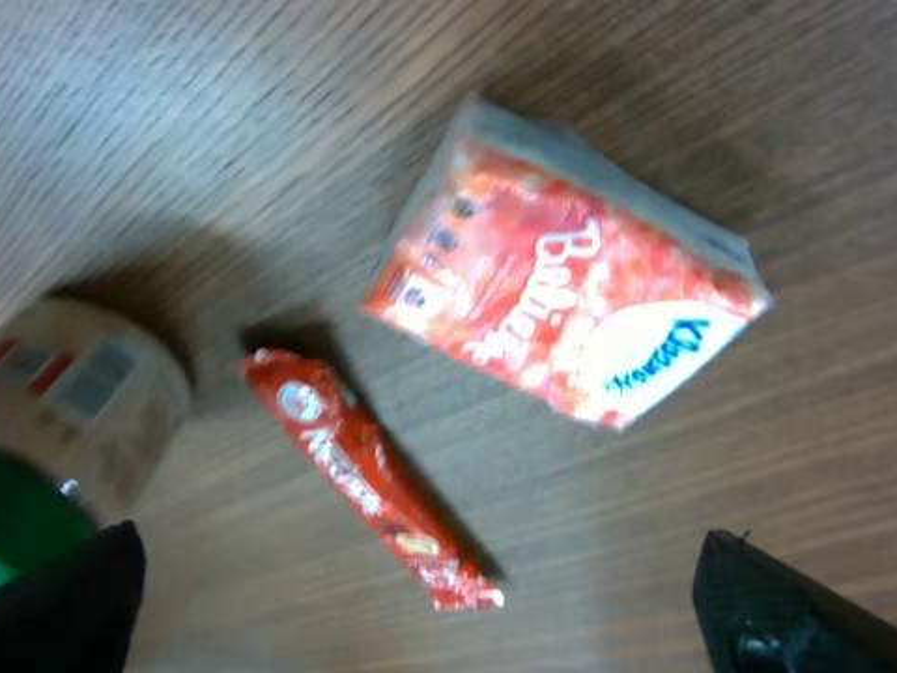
The gap from the gripper tips to the red-and-white packet located at (335, 432) is around 10.9 cm.
